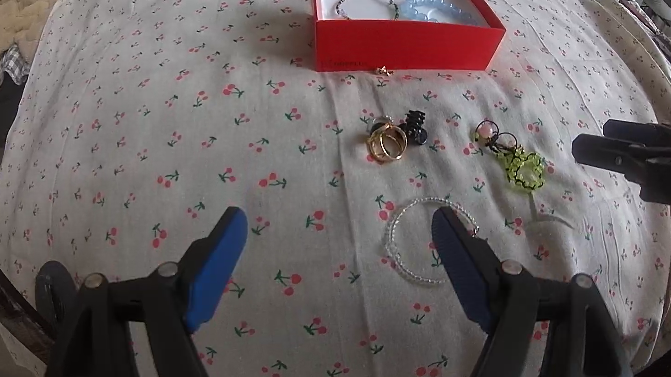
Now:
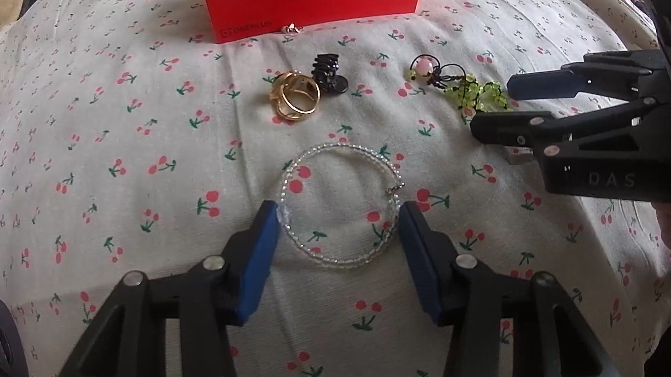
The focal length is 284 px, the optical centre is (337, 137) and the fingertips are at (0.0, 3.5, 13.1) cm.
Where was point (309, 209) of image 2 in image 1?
[391, 233]
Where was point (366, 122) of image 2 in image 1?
[437, 173]
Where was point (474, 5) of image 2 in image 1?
[535, 70]
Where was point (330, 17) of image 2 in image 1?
[417, 66]
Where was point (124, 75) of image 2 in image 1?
[230, 86]
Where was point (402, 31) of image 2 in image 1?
[474, 92]
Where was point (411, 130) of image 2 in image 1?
[468, 185]
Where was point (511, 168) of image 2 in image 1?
[535, 224]
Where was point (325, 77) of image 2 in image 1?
[413, 132]
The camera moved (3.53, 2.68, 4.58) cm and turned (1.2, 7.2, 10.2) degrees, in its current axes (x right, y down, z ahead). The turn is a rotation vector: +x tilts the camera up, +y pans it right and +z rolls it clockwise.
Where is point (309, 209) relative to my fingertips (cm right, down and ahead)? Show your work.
Match in image 1: (391, 233)
Lens distortion: too large to triangulate
Depth by eye ≈ 12.2 cm
Right of the camera = (x − centre x) × depth / focal length = (309 − 337) × 12.2 / 284 = -1.2 cm
Down from the camera = (y − centre y) × depth / focal length = (209 − 137) × 12.2 / 284 = 3.1 cm
From the fingertips = (right, down, depth) − fingertips = (-1.2, 3.1, 12.2) − (0.0, 3.5, 13.1) = (-1.2, -0.4, -0.9) cm
Between the fingers? yes
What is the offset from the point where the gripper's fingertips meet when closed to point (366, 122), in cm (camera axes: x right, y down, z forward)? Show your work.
Match in image 1: (437, 173)
Lens distortion: small
With the camera's turn undone = (437, 173) rotated by (-1.2, -7.2, -10.2) degrees = (404, 163)
Disparity in y = 163 − 122 = 41 px
Pixels from centre = 163 − 137 = 26 px
Depth = (focal length × move down − pixels from centre × move ahead) / disparity = (284 × 2.68 − 26 × 4.58) / 41 = (761.12 − 119.08) / 41 = 642.04 / 41 = 15.7 cm
Right of the camera = (x − centre x) × depth / focal length = (366 − 337) × 15.7 / 284 = 1.6 cm
Down from the camera = (y − centre y) × depth / focal length = (122 − 137) × 15.7 / 284 = -0.8 cm
From the fingertips = (right, down, depth) − fingertips = (1.6, -0.8, 15.7) − (0.0, 3.5, 13.1) = (1.6, -4.3, 2.6) cm
Between the fingers? no
